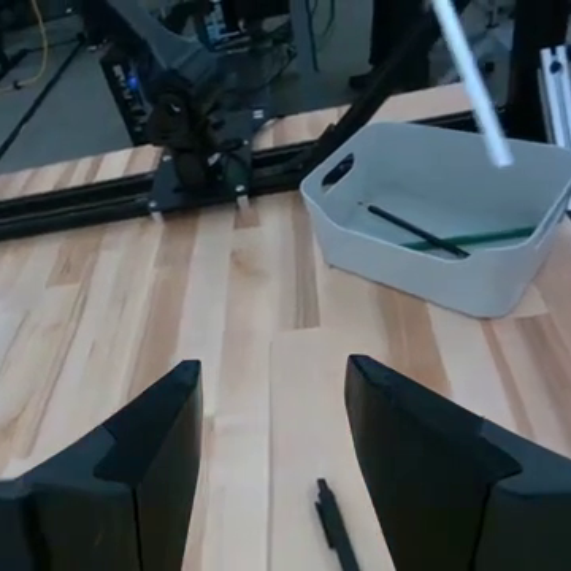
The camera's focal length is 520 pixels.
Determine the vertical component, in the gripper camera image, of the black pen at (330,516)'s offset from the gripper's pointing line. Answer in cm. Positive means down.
+19.2
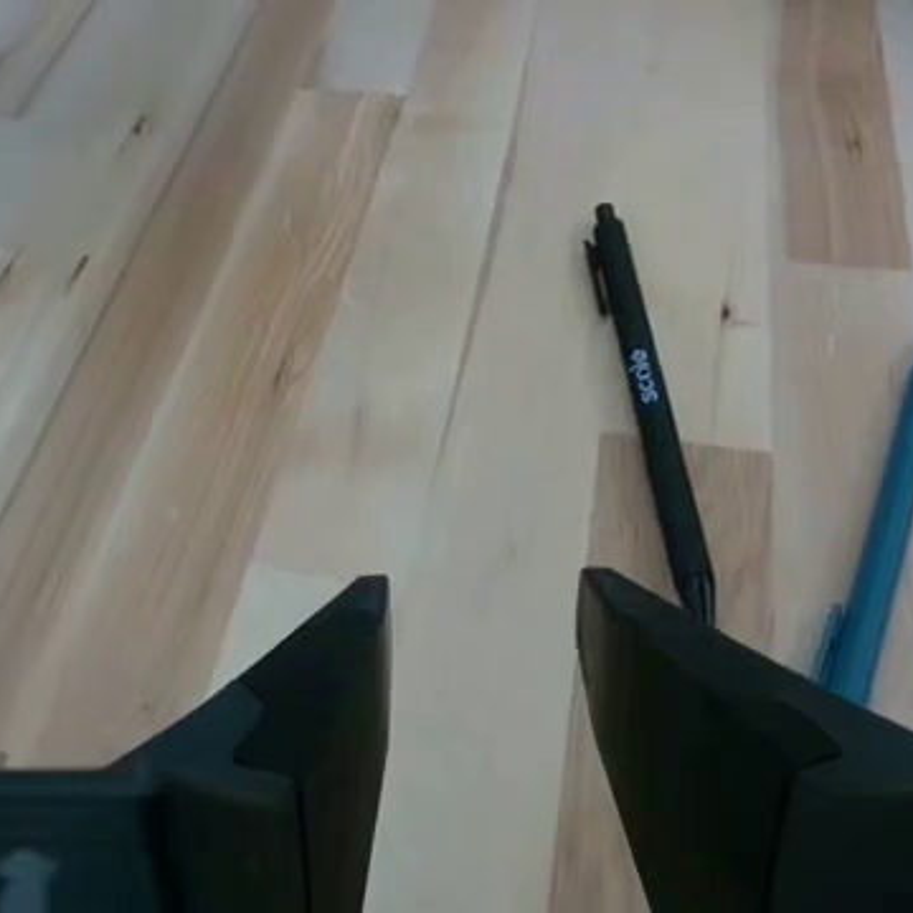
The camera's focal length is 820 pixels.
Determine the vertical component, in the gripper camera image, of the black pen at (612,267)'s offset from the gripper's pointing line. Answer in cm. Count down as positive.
-2.5
